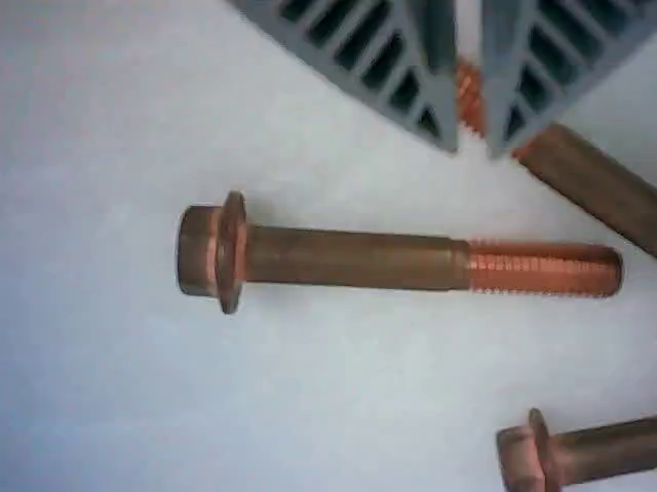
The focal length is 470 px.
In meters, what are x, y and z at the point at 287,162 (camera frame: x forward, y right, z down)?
(0.196, -0.012, -0.033)

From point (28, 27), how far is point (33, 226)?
0.321ft

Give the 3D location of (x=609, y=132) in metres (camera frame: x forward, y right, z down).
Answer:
(0.207, 0.129, -0.047)

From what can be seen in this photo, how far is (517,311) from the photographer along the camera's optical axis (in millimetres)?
184

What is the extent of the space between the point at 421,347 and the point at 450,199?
0.206ft

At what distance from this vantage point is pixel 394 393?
0.561 ft

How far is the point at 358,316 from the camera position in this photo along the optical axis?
7.07 inches

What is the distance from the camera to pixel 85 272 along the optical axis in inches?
7.05

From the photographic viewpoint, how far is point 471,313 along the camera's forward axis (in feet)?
0.599

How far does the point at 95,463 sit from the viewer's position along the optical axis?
0.159 metres

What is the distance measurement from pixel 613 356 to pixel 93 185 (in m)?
0.215

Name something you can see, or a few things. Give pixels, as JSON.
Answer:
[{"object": "loose bolt", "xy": [595, 186]}]

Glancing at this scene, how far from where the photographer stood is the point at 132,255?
182 mm

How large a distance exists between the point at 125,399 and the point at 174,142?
102 millimetres

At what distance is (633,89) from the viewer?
21.6cm
